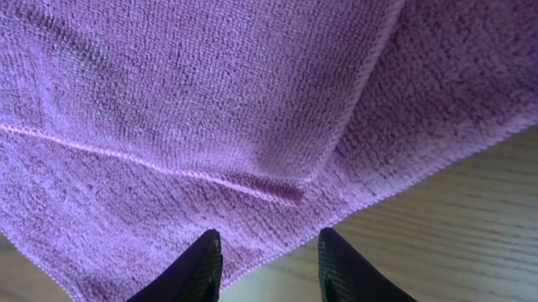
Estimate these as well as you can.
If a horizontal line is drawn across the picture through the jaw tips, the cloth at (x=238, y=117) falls above it.
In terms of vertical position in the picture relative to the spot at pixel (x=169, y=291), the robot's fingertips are further up.
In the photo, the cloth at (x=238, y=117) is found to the left of the gripper.
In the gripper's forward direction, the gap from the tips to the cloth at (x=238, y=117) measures 33 millimeters.
